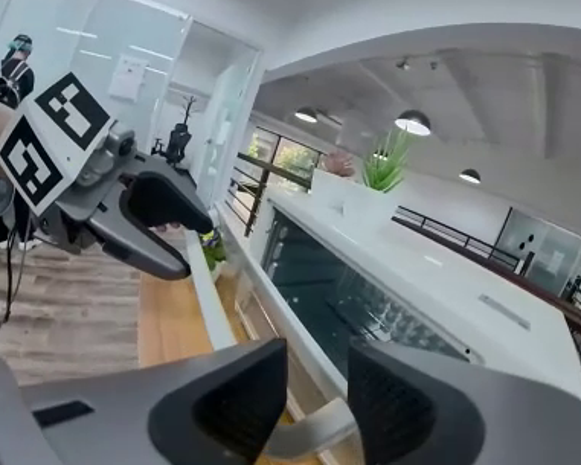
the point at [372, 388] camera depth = 0.080 m
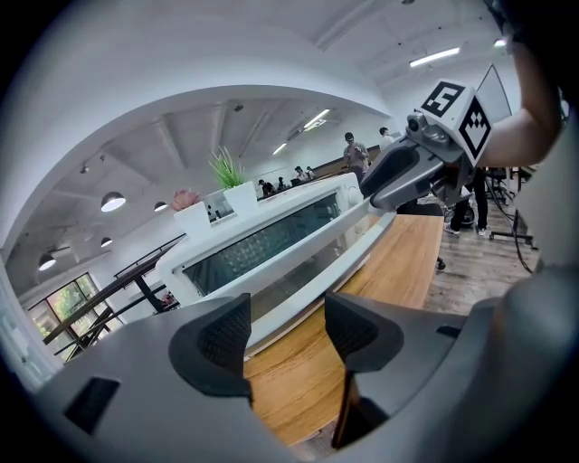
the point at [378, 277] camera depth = 0.317 m
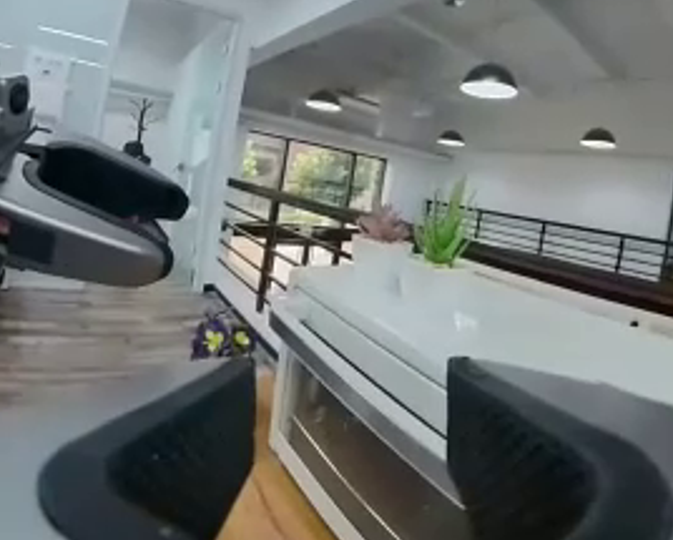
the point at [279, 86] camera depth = 5.181 m
